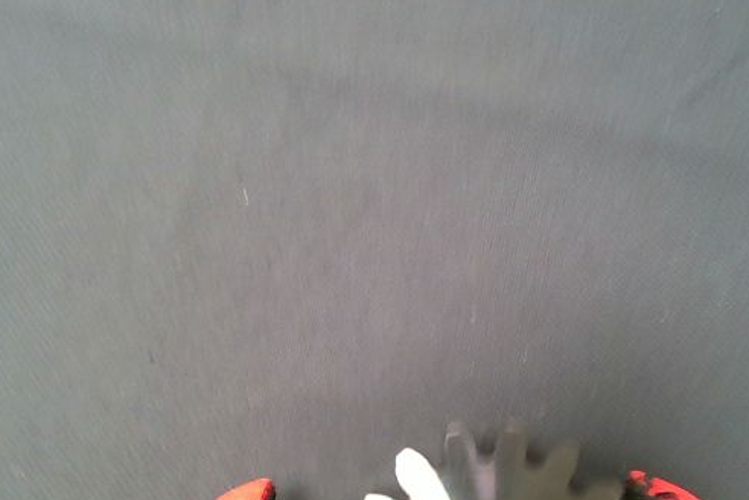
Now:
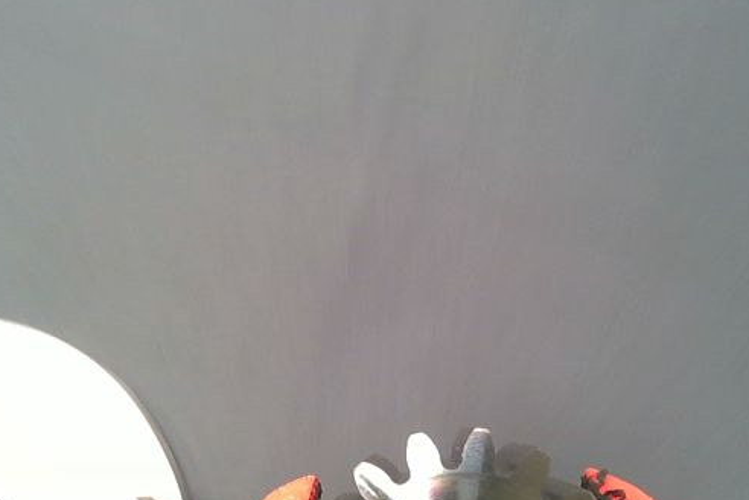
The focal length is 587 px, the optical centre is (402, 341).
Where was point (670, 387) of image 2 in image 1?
out of view
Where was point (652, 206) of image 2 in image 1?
[748, 63]
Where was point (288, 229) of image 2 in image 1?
[112, 185]
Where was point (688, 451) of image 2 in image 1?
out of view
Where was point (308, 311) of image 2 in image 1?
[157, 324]
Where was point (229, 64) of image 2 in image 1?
out of view
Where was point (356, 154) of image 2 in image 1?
[218, 40]
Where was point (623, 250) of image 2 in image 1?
[702, 149]
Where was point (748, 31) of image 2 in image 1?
out of view
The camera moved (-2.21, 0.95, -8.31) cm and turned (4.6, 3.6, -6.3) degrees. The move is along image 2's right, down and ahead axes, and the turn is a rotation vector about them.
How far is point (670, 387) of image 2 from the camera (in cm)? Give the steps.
Same point in image 1: out of view, so can't triangulate
Depth by eye: about 19.5 cm
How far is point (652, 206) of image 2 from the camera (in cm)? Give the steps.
Same point in image 1: (748, 63)
Lens distortion: small
Corrected for the turn = (748, 63) rotated by (-4.6, -3.6, 6.3) degrees = (714, 162)
Disparity in x = 714 - 652 = 62 px
Pixels from centre = 714 - 402 = 312 px
Depth = (focal length * move right - pixels from centre * move ahead) / disparity = (587 * (-2.21) - 312 * (-8.31)) / 62 = (-1297.27 - (-2592.72)) / 62 = 1295.45 / 62 = 20.9 cm
